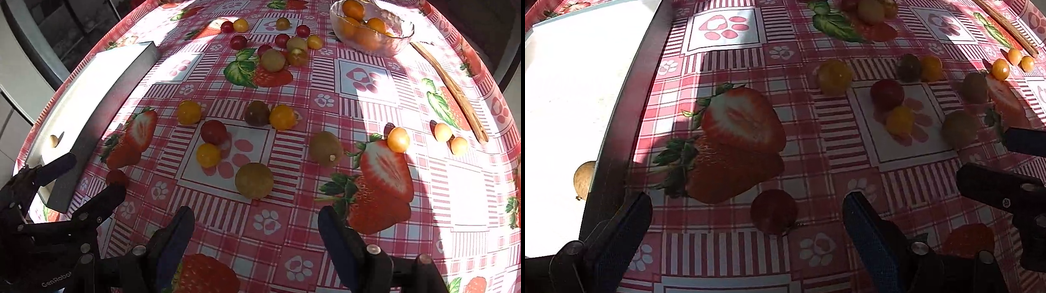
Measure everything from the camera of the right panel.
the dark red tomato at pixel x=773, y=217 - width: 23 millimeters
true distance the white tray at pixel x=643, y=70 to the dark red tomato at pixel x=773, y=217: 134 millimeters
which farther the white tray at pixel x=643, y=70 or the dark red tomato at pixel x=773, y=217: the white tray
